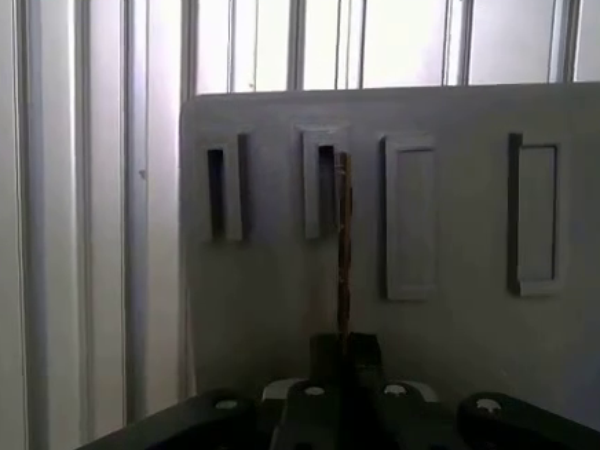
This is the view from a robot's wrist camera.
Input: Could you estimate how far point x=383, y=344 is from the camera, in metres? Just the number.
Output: 0.205
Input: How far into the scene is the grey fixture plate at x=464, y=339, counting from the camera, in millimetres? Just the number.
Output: 205
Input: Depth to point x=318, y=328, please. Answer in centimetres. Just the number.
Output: 20.2
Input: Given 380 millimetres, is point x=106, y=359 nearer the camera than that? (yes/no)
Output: yes
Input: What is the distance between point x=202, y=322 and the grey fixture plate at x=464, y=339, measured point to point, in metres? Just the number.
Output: 0.098
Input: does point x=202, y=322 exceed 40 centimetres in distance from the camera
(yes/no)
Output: no
